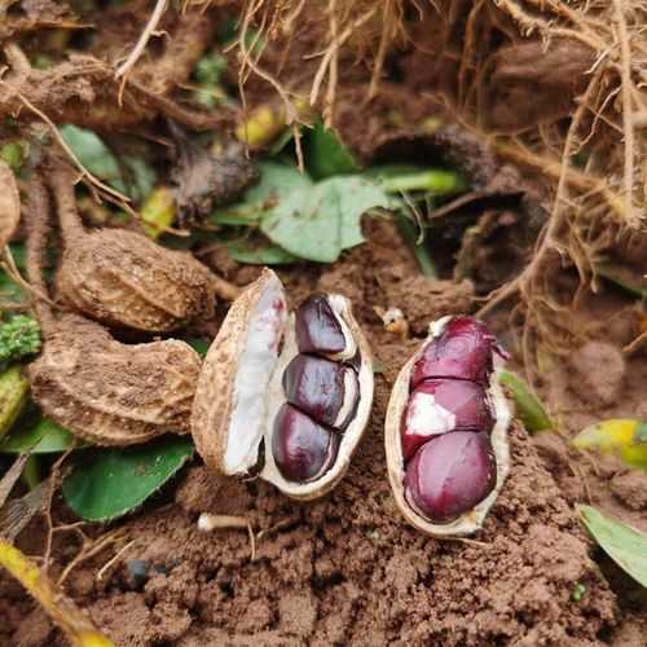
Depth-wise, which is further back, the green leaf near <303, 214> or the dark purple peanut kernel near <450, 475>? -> green leaf
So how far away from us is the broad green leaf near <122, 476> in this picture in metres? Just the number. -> 0.217
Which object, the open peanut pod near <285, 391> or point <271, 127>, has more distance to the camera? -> point <271, 127>
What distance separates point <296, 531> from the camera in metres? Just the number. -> 0.214
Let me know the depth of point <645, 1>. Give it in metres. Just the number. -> 0.233
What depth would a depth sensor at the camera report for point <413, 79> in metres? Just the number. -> 0.267
